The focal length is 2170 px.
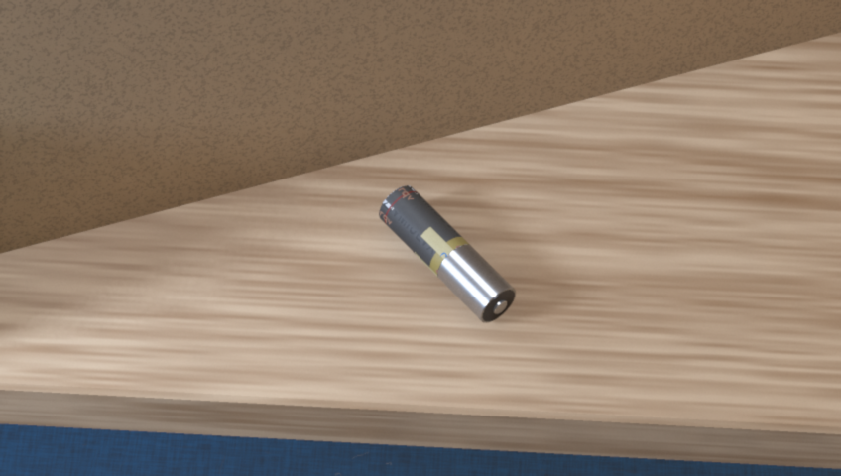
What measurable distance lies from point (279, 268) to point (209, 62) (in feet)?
0.31

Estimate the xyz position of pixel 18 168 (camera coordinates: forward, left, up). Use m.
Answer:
(0.839, 0.156, 0.027)

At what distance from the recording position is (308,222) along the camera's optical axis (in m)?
0.89

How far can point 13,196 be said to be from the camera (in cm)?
85.1

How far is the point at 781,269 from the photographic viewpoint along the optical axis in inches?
34.45

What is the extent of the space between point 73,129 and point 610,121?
0.23m

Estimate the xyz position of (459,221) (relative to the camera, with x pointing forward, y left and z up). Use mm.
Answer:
(888, -16, 7)

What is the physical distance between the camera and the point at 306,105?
0.87 m

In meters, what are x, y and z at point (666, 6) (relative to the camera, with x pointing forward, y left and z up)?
(0.894, -0.102, 0.095)

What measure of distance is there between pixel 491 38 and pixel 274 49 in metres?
0.09

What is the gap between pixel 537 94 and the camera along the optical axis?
35.90 inches

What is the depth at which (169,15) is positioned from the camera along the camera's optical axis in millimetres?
799

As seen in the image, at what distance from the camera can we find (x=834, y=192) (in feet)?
2.94

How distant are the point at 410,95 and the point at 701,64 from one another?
0.14m

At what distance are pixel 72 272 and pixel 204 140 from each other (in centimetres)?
7.6

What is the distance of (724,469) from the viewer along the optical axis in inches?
65.13

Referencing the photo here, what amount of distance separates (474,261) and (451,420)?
6.4cm

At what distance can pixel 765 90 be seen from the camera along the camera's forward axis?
3.050 ft
